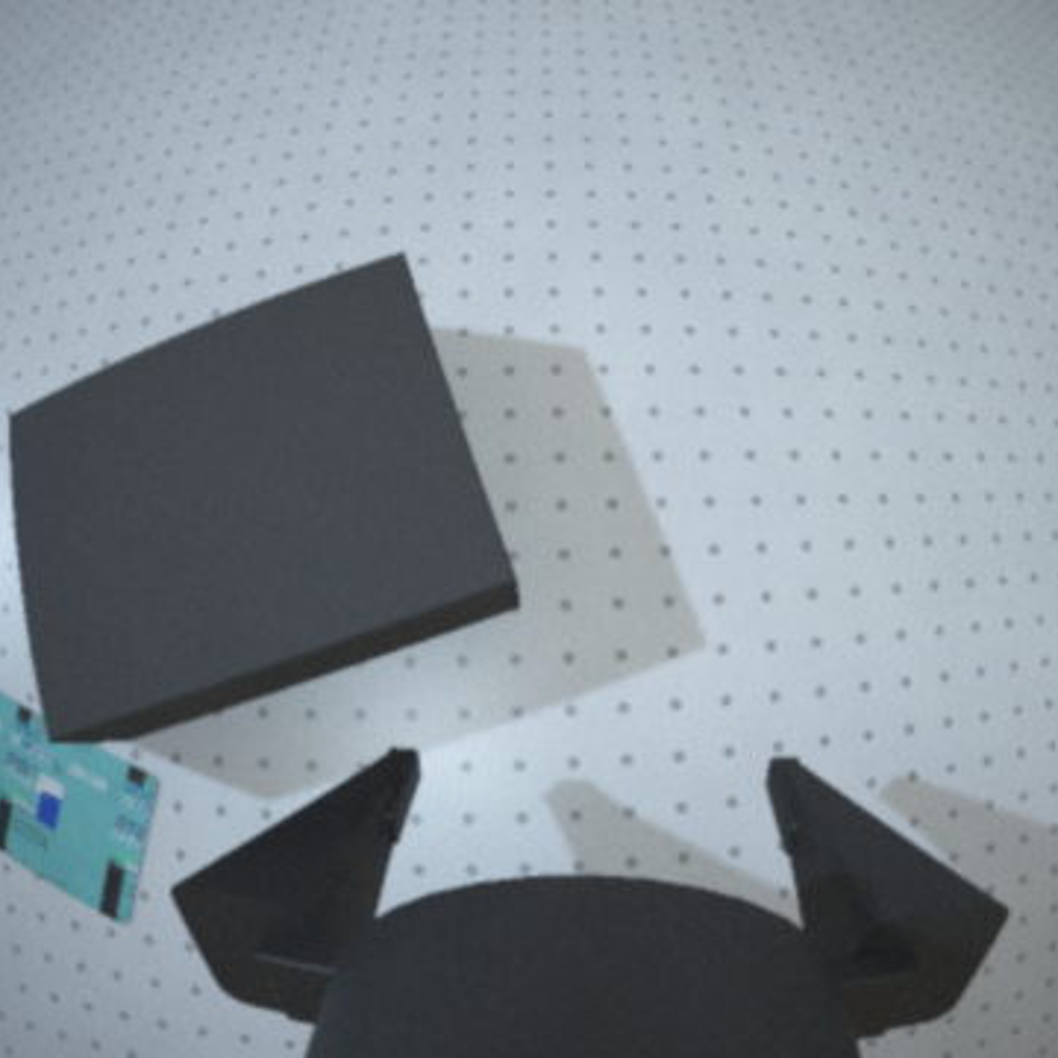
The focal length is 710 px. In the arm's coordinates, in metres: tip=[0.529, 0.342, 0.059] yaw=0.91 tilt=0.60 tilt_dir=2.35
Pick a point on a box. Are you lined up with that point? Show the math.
Box: pixel (248, 509)
Spot straight below the gripper: (583, 761)
Gap right in the image ≈ -0.088 m
Gap up in the image ≈ 0.058 m
Image right, in the arm's axes = (cos(yaw), sin(yaw)) = (cos(0.91), sin(0.91)) = (0.614, 0.790)
Image up, in the arm's axes = (-sin(yaw), cos(yaw)) = (-0.790, 0.614)
Move = gap right · image right + gap up · image up = -0.088 · (0.614, 0.790) + 0.058 · (-0.790, 0.614) = (-0.100, -0.034) m
New position = tip + move = (0.529, 0.342) + (-0.100, -0.034) = (0.429, 0.308) m
Distance to move = √((-0.100)² + (-0.034)²) = 0.106 m
Lined up (within 0.02 m)? 0.106 ≥ 0.02, so no
